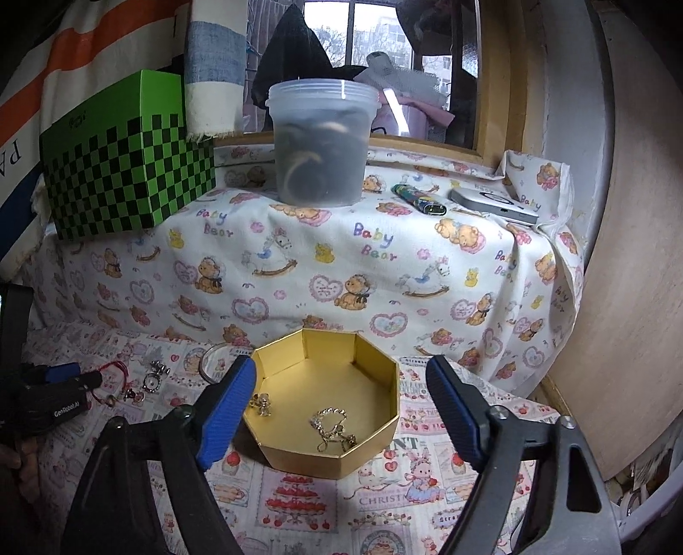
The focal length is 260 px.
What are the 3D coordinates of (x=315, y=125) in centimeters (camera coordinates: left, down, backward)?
(1.9, -12.1, -16.8)

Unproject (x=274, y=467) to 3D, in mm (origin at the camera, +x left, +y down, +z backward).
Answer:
(47, 127, -149)

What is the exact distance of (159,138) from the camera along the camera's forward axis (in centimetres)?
14.6

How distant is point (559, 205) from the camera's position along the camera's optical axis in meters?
0.196

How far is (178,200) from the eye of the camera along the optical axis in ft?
0.647

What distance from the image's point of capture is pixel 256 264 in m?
0.211

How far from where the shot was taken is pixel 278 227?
7.65 inches

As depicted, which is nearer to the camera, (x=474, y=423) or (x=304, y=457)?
(x=474, y=423)

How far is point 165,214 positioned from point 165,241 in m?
0.026

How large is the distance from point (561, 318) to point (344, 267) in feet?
0.884

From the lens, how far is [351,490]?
141 mm

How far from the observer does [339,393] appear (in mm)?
214

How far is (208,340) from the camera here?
25.8cm

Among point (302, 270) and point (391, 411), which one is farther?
point (302, 270)

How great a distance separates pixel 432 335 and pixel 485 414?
0.193 meters

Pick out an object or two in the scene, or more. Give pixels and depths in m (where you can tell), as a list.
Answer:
- lighter (418, 201): 0.215 m
- printed cloth (325, 508): 0.128 m
- plastic tub (322, 141): 0.176 m
- wooden panel (632, 278)
- gold octagonal box (333, 453)
- green checkered box (120, 171)

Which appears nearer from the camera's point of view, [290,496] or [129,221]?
[290,496]

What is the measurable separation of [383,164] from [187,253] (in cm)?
22.5
